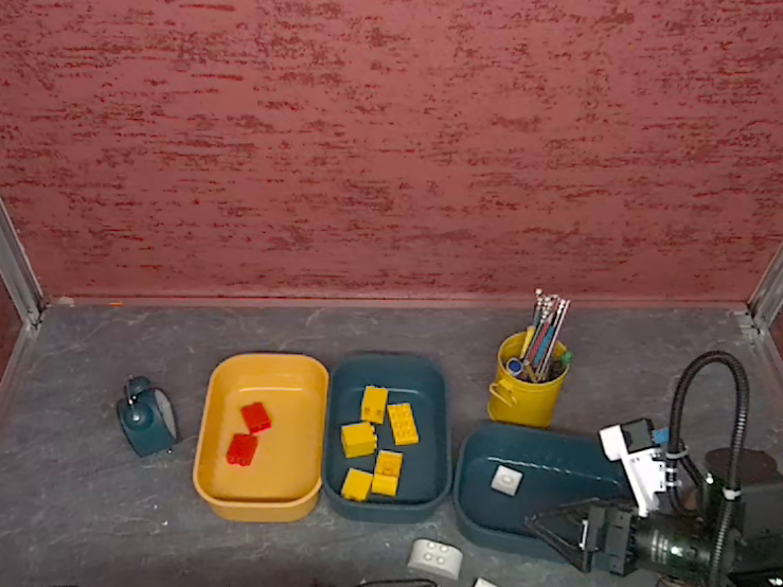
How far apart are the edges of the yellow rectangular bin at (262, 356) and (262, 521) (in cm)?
23.7
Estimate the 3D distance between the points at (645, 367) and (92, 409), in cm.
82.9
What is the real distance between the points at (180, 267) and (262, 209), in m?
0.191
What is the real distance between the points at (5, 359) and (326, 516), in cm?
60.9
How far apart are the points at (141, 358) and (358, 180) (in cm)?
42.7
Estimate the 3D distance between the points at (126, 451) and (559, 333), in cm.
60.7
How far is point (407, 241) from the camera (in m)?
1.188
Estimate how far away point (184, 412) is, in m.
1.101
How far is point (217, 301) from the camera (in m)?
1.278
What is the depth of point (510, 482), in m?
1.021
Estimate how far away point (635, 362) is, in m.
1.182
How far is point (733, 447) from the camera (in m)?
0.628
